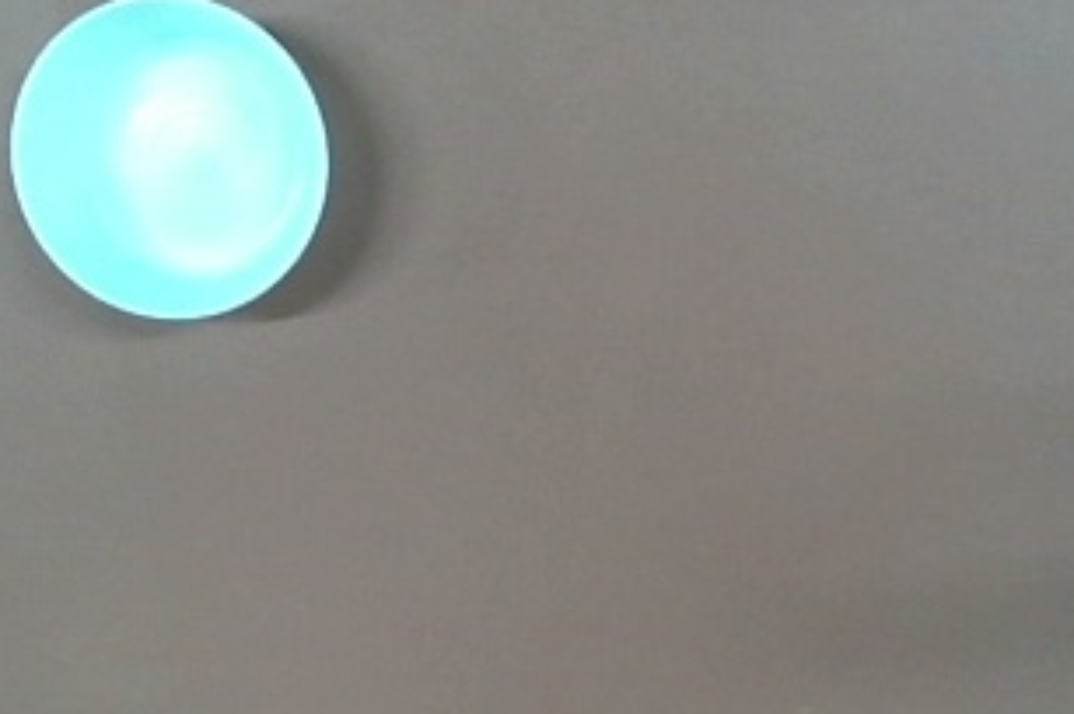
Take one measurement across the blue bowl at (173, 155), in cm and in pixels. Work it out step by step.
Physical span ~ 12.1 cm
Opposite edges: (12, 157), (330, 157)
Apparent span = 330 - 12 = 318 px
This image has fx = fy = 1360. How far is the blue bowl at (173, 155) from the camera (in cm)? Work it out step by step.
Distance from the camera = focal length * physical span / apparent span = 1360 * 12.1 / 318 = 51.7 cm
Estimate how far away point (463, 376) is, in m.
0.569
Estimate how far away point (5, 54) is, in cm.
54.1
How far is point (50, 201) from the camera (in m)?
0.524
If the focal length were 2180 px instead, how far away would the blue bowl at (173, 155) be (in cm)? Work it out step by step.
Distance from the camera = focal length * physical span / apparent span = 2180 * 12.1 / 318 = 82.9 cm
